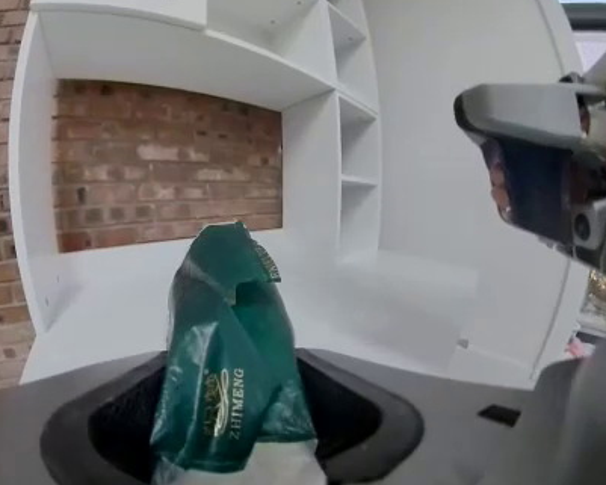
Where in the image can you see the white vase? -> not in view
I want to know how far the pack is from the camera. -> 0.081 metres
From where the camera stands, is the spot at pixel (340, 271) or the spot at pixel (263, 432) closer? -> the spot at pixel (263, 432)
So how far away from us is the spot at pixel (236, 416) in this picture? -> 0.072 metres
